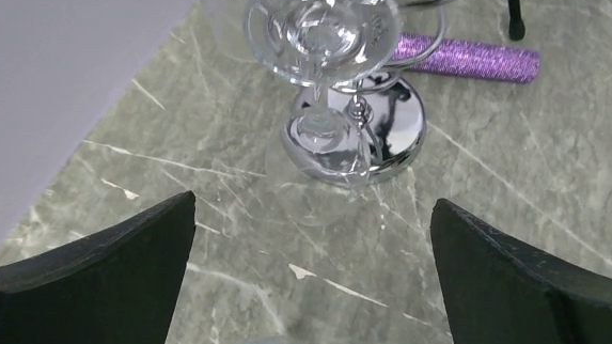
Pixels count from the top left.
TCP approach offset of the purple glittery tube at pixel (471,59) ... 30.2 centimetres
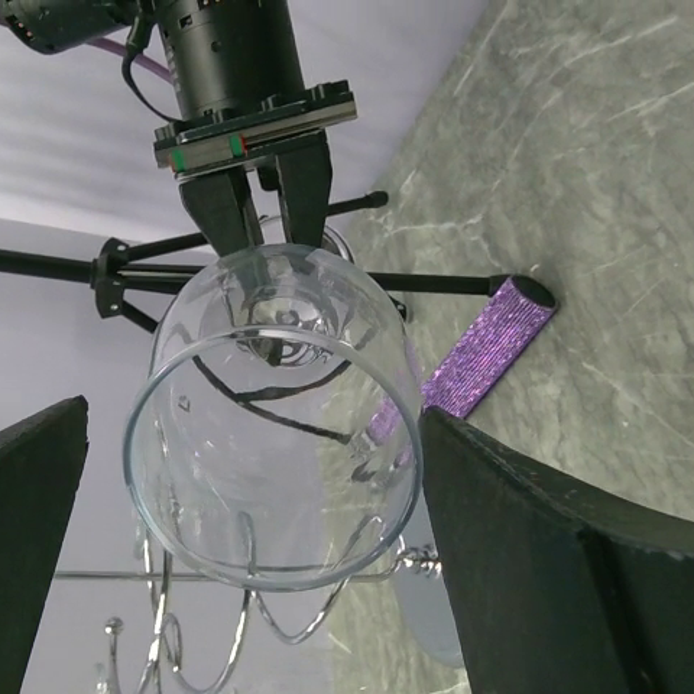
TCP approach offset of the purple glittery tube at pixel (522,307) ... 17.1 centimetres
